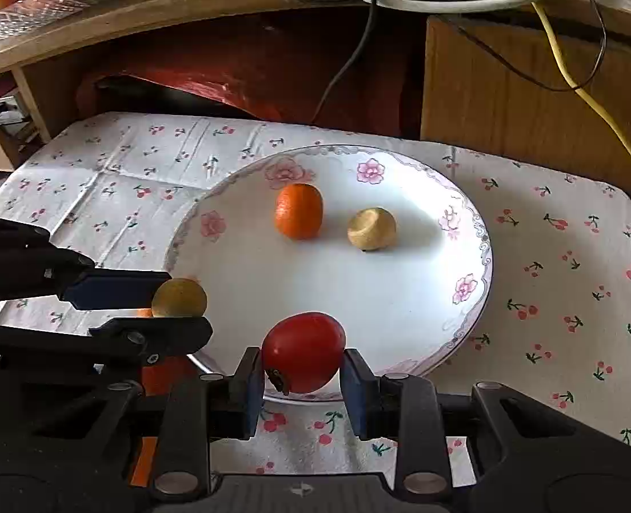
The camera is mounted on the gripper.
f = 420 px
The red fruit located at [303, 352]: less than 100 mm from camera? Nope
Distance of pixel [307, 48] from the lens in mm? 388
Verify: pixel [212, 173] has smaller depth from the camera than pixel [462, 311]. Nope
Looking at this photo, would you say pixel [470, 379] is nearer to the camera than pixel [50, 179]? Yep
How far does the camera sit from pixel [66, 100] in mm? 403
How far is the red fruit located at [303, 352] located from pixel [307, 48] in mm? 346
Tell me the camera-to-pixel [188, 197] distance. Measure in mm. 315
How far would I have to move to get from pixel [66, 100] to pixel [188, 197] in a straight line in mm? 246
